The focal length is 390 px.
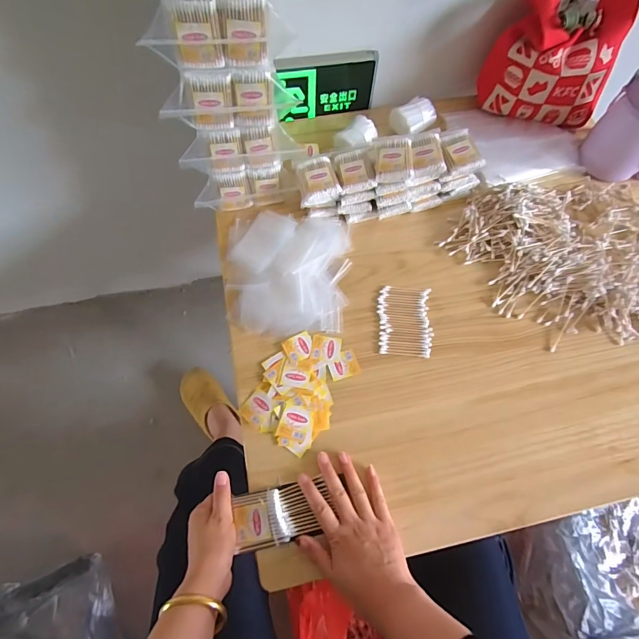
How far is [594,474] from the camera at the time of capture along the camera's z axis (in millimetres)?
490

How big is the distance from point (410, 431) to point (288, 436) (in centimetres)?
16.1

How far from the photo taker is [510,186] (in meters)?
0.657

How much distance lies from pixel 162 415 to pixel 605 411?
933 mm

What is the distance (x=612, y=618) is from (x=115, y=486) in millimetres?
1090

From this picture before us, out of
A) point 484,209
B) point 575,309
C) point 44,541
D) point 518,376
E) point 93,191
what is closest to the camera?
point 518,376

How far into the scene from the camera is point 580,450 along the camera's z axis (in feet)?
1.648

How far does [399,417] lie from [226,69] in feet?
1.653

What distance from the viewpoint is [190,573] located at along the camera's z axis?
1.366ft

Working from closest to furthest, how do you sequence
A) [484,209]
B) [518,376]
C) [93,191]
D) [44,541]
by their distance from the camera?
[518,376], [484,209], [44,541], [93,191]

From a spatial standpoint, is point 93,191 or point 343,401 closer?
point 343,401

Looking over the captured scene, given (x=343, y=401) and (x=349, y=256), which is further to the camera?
(x=349, y=256)

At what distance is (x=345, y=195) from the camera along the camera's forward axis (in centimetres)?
63.2

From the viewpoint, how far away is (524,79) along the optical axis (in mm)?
699

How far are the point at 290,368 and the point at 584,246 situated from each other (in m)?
0.506

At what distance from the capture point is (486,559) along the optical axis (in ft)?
1.766

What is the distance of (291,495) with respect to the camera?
0.482 metres

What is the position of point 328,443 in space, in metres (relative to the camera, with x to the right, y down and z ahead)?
(0.011, 0.163, 0.514)

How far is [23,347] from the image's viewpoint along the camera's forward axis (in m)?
1.076

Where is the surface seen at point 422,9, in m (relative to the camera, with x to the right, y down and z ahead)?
(0.181, -0.543, 0.686)

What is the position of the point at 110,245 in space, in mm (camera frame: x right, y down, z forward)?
(-742, -263, 1393)

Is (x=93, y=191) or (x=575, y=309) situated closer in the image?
(x=575, y=309)

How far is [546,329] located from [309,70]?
1.981 ft
